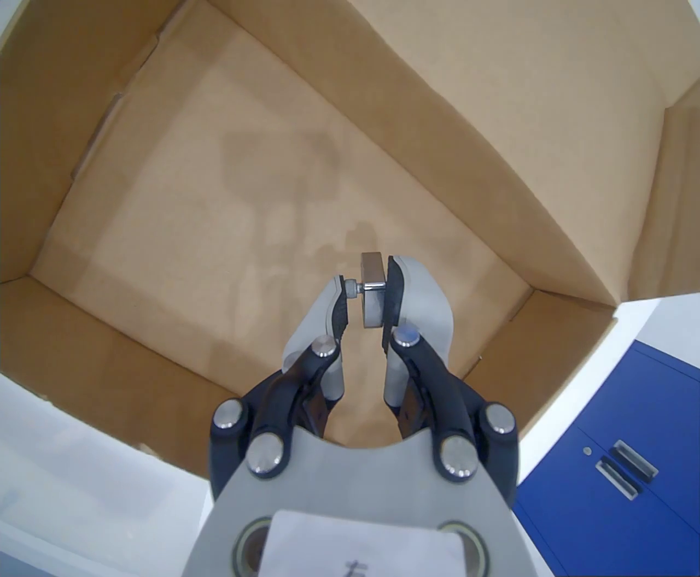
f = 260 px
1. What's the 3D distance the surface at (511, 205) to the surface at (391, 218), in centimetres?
around 7.1 cm
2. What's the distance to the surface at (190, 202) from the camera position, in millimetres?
around 154 mm
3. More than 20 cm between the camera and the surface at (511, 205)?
nope
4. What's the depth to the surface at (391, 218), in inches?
around 7.1 in
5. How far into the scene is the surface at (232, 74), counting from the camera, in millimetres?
around 142 mm
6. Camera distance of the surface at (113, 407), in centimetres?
around 12.4 cm
